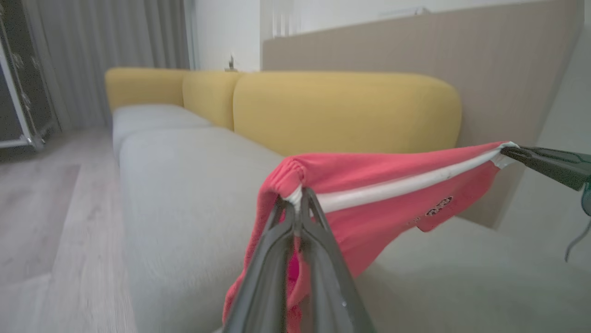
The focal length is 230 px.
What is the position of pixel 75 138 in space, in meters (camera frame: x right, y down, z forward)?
(-2.125, -0.377, 2.099)

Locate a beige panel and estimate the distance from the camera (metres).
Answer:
(485,55), 0.652 metres

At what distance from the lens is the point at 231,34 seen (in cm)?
186.3

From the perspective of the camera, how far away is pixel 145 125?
50.05 inches

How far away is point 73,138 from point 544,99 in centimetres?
320.7

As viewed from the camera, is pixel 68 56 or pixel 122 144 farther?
pixel 68 56

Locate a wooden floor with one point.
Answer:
[41, 208]

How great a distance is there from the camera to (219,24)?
79.04 inches

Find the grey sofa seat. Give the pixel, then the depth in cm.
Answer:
[193, 184], 60.2 cm

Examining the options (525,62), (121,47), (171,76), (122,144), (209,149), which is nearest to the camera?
(525,62)

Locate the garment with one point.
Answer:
(369, 184)

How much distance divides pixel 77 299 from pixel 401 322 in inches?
35.67

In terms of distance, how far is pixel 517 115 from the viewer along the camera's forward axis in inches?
24.37

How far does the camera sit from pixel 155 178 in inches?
25.46

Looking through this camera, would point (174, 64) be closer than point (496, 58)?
No

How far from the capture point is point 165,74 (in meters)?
2.120

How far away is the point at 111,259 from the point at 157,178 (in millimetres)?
439

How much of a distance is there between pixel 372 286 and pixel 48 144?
2.797 m

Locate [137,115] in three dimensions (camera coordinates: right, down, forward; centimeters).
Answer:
(-110.6, -43.3, 155.7)

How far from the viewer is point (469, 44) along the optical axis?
0.675 m

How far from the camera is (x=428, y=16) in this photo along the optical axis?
0.747 metres
